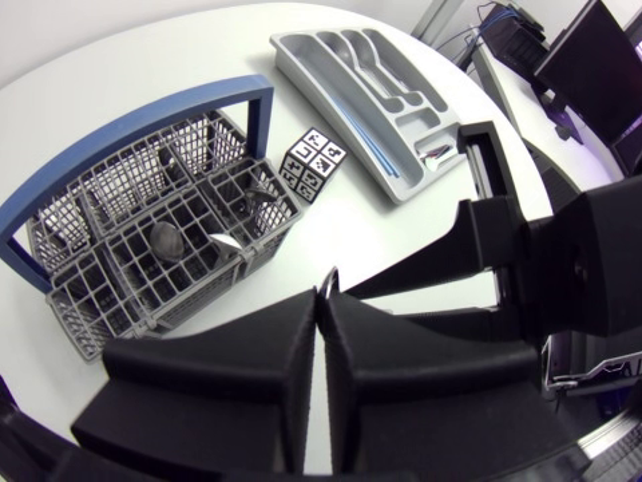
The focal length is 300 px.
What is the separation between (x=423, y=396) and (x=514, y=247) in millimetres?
97

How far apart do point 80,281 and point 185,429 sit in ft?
0.727

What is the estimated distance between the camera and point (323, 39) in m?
0.500

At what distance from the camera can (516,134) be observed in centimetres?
70.2

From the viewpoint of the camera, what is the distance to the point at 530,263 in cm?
10.5

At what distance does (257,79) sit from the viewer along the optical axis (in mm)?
177

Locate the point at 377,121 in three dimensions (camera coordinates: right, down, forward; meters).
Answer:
(0.094, -0.195, 0.463)

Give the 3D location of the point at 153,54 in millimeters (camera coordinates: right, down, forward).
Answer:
(-306, -331, 410)

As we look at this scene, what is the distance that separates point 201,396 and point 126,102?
0.489 metres

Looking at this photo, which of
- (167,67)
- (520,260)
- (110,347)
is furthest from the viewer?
(167,67)

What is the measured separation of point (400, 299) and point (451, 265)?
11.33 inches

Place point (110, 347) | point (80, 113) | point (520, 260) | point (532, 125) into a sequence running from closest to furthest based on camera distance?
point (110, 347) < point (520, 260) < point (80, 113) < point (532, 125)

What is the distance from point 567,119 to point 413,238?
4.240 ft

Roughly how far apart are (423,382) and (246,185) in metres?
0.248

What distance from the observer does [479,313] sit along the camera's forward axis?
10.7cm

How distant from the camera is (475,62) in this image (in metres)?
1.050

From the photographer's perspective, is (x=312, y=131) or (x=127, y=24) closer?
(x=312, y=131)

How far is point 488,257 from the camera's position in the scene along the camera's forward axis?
0.111 meters

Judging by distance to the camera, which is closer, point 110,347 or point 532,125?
point 110,347

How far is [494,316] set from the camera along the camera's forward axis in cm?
10.7

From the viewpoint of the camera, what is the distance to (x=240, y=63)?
459 millimetres

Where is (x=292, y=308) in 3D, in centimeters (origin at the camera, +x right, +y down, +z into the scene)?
(-0.8, 1.8, 8.1)

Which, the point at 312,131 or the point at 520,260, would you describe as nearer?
the point at 520,260
